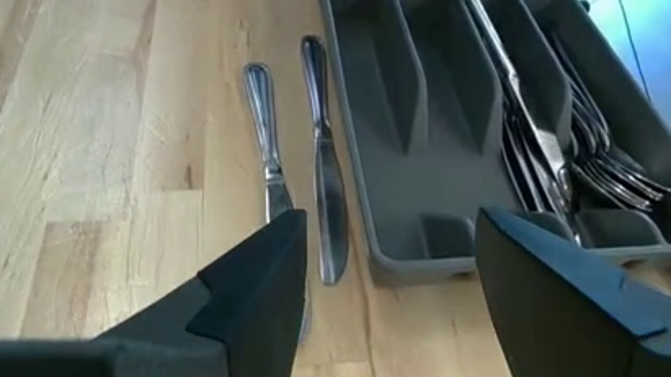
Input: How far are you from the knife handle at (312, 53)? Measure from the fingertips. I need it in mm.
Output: 338 millimetres
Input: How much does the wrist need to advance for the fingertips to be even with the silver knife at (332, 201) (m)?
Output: 0.213 metres
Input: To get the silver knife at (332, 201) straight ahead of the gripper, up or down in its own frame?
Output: down
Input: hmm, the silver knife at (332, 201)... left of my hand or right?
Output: left
